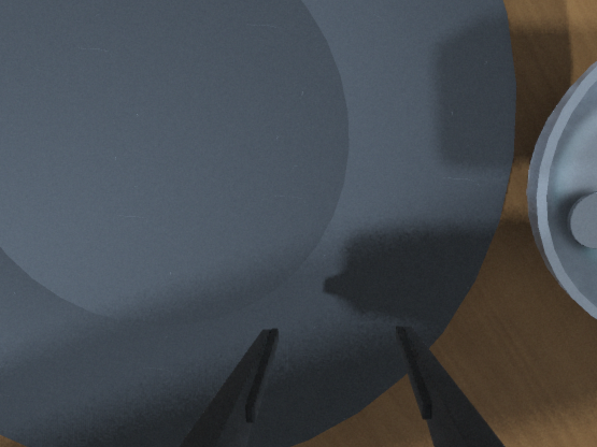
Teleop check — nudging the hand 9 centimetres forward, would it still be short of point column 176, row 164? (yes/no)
no
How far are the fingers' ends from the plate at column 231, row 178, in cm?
about 7 centimetres
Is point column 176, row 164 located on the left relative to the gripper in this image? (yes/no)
yes
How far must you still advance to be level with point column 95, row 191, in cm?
about 4 centimetres
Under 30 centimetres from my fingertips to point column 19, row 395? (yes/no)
yes
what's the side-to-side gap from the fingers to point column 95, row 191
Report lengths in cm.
left: 9 centimetres
